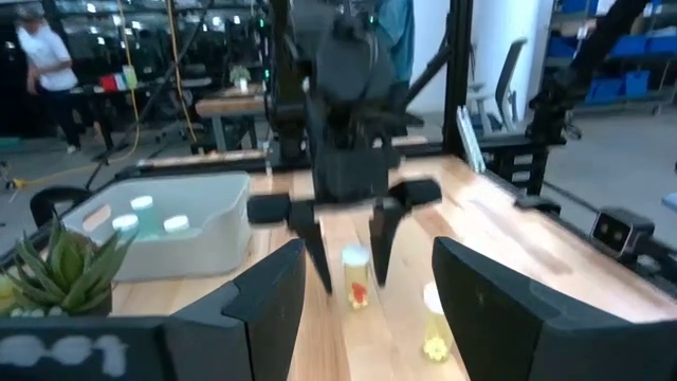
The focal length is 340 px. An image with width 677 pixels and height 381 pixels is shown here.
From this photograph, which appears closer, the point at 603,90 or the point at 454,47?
the point at 454,47

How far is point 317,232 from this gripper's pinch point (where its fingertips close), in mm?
208

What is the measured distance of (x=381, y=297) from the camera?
1.148ft

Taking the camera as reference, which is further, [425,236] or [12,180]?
[12,180]

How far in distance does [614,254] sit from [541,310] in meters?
0.421

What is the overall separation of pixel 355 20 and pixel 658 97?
17.776ft

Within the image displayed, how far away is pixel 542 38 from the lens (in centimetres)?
331.7

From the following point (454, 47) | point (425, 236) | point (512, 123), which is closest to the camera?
point (425, 236)

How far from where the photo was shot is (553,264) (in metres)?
0.379

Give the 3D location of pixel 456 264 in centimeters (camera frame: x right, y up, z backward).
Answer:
(2.9, -1.8, -8.7)

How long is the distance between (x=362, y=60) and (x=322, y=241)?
16.1 centimetres

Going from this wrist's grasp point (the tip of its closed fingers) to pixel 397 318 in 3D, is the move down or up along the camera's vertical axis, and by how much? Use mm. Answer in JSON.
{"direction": "down", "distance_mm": 99}

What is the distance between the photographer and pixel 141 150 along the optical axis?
360.3cm

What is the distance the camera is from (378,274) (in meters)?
0.341

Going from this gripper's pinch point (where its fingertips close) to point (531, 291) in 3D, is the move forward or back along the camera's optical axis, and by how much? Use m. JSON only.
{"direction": "back", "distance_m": 0.042}

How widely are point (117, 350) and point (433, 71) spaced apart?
2.508 ft

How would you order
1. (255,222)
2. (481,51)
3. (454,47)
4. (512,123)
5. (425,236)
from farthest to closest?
(481,51), (512,123), (454,47), (425,236), (255,222)

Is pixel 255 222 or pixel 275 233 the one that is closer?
pixel 255 222

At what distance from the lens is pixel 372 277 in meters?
0.380

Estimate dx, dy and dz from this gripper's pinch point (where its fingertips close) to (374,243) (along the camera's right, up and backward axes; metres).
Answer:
(0.024, -0.032, -0.237)

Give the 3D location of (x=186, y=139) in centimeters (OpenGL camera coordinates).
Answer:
(-163.6, 57.8, -362.2)

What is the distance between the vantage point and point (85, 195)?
600mm

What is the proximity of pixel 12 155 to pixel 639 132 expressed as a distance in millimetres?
6904

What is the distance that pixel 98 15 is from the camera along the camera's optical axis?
3557mm

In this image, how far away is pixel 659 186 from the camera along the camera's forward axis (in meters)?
2.385

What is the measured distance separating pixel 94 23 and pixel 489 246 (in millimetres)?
4603

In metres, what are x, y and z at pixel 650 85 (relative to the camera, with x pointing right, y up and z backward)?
(3.634, 1.273, -3.982)
